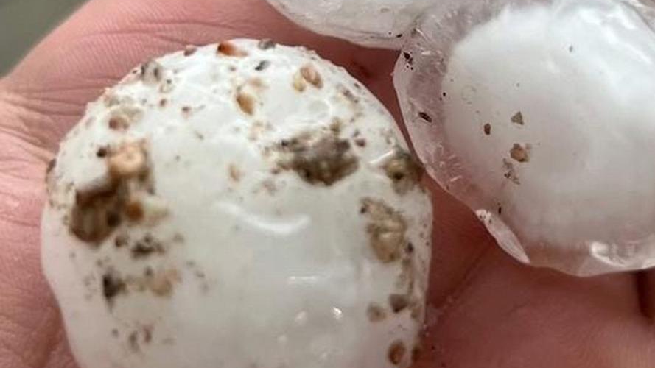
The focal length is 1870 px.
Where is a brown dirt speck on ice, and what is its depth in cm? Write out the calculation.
Pixel: (111, 193)
Opposite edges: (78, 238), (146, 144)
Size in the image = sqrt((146 - 78)^2 + (238 - 144)^2) = 116 px
Real size ≈ 1.1 cm
Distance from the camera = focal length * real size / size in the image = 1870 * 1.1 / 116 = 17.7 cm
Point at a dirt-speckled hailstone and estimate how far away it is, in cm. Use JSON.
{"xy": [239, 250], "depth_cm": 17.8}
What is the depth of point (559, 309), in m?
0.201
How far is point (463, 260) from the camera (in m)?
0.209
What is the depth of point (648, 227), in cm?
19.7
